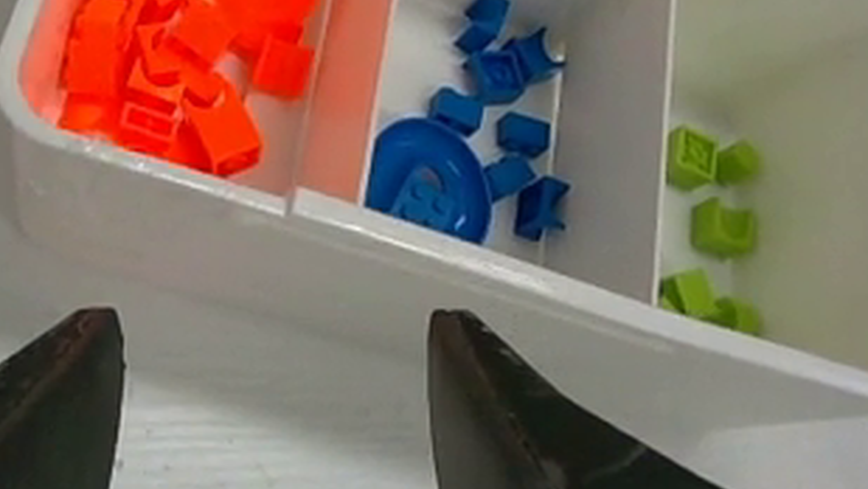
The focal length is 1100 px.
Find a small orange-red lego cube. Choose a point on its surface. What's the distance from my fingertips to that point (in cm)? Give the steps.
Where the fingertips would meet: pixel (289, 333), depth ≈ 14.9 cm
Small orange-red lego cube: pixel (228, 133), depth ≈ 31.8 cm
Ahead = object depth - fingertip depth = 31.8 - 14.9 = 16.9 cm
Right of the fingertips ≈ -2.4 cm
Down from the fingertips ≈ -3.9 cm
Distance = √(ahead² + right² + down²) = √(16.9² + (-2.4)² + (-3.9)²) = 17.5 cm
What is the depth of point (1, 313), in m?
0.298
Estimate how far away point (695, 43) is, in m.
0.377
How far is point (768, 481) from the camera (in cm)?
36.9
